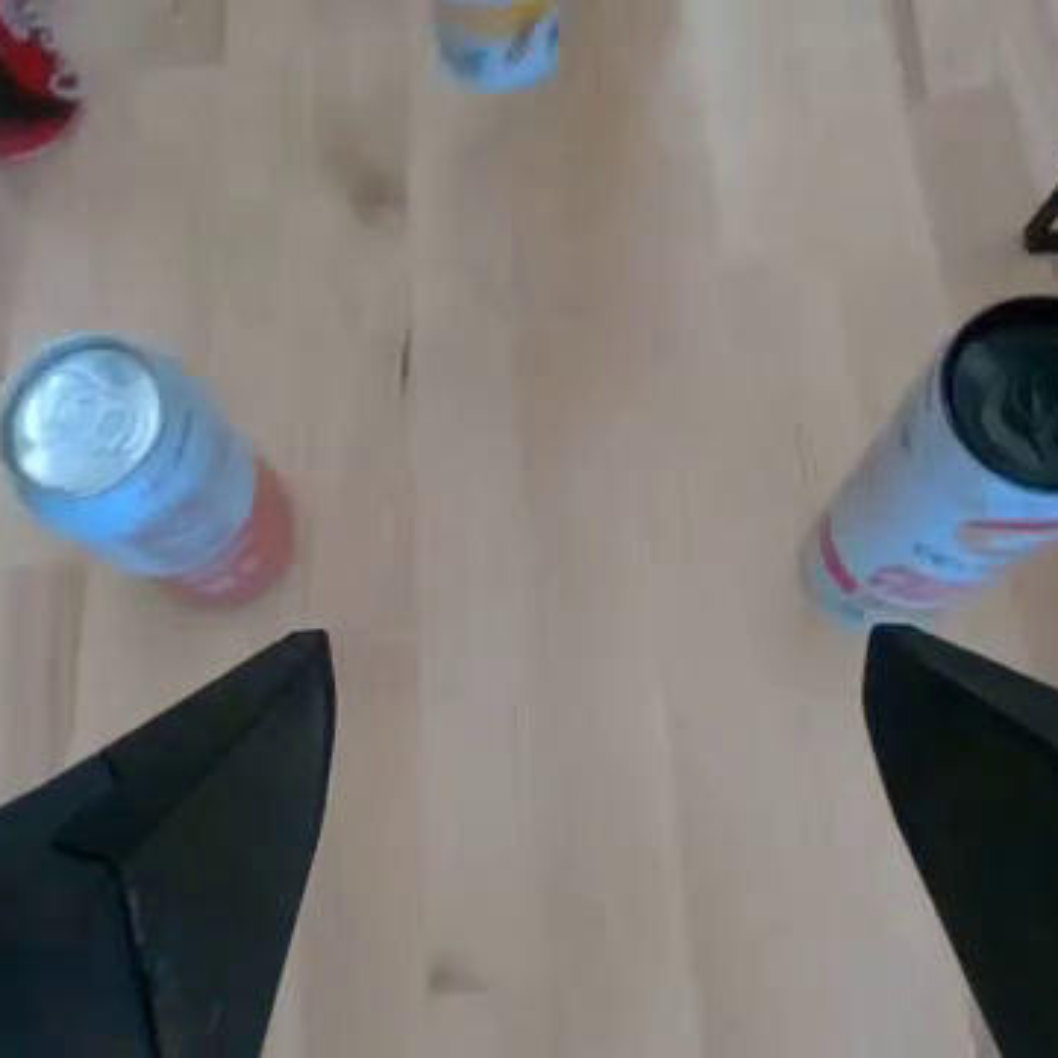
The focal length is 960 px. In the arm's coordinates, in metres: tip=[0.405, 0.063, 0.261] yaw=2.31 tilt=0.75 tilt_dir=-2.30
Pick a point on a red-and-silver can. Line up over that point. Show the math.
Red-and-silver can: at (1030, 424)
Going straight down, the gripper lands at: (605, 844)
Error right in the image ≈ 0.106 m
Error up in the image ≈ 0.087 m
Image right, in the arm's axes = (cos(yaw), sin(yaw)) = (cos(2.31), sin(2.31)) = (-0.674, 0.739)
Image up, in the arm's axes = (-sin(yaw), cos(yaw)) = (-0.739, -0.674)
Move = error right * image right + error up * image up = 0.106 * (-0.674, 0.739) + 0.087 * (-0.739, -0.674) = (-0.136, 0.020) m
Goal = tip + move = (0.405, 0.063) + (-0.136, 0.020) = (0.269, 0.083) m
Length of the move = sqrt((-0.136)^2 + 0.020^2) = 0.137 m
Lined up to begin with (within 0.02 m)? 0.137 >= 0.02, so no
